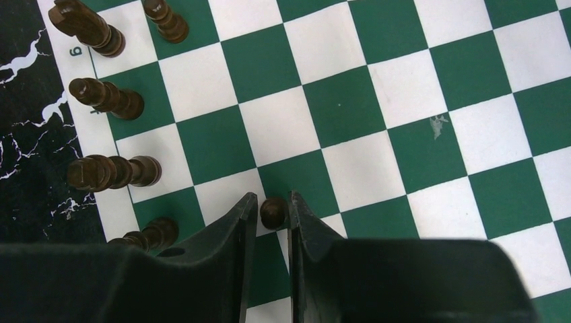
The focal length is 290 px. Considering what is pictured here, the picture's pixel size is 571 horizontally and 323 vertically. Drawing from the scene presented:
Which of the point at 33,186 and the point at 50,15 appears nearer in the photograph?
the point at 50,15

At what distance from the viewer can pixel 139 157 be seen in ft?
0.508

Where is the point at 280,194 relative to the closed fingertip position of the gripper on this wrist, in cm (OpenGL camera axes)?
(0.5, 0.1, -1.2)

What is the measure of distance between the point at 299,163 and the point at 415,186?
0.065 meters

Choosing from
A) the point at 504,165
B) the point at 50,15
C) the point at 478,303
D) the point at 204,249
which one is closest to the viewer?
the point at 478,303

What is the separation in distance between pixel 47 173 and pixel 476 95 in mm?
246

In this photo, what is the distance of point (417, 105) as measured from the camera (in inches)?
6.30

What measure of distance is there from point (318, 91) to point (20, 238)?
0.190m

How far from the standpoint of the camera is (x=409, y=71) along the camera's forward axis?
0.160 metres

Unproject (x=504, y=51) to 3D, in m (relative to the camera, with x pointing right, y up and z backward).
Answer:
(0.121, 0.063, -0.160)

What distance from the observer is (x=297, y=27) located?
0.162 metres

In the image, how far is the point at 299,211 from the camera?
0.369ft

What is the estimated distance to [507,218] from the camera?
0.519 ft

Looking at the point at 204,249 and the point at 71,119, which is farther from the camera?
the point at 71,119

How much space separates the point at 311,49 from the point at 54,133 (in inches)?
6.07

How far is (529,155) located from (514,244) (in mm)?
49

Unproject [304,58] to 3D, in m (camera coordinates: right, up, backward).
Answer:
(0.010, 0.059, -0.162)

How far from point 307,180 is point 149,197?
8.9cm

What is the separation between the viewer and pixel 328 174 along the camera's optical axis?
0.161 metres

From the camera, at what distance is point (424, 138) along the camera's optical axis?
6.29 inches

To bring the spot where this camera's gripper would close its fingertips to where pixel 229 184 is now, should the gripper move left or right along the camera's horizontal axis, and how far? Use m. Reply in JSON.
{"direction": "left", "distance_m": 0.023}

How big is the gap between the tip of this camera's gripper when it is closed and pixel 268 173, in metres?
0.018

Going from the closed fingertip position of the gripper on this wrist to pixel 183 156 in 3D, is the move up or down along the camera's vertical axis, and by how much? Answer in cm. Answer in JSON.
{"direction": "up", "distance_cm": 2.2}

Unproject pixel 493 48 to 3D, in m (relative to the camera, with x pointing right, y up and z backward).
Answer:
(0.115, 0.064, -0.160)

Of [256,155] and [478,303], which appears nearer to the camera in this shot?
[478,303]

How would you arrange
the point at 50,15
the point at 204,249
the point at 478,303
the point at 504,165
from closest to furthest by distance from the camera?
1. the point at 478,303
2. the point at 204,249
3. the point at 50,15
4. the point at 504,165

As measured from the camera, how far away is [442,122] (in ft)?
0.524
